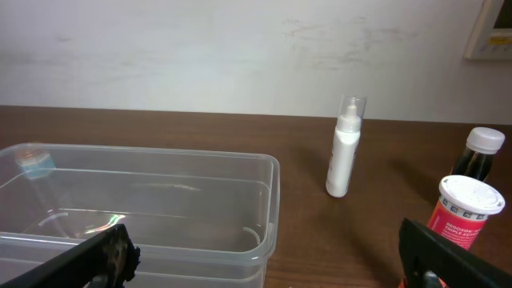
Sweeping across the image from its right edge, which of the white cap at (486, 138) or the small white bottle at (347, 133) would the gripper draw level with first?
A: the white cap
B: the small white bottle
A: the white cap
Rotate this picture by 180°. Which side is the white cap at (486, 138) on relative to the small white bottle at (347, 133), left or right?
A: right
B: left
B: left
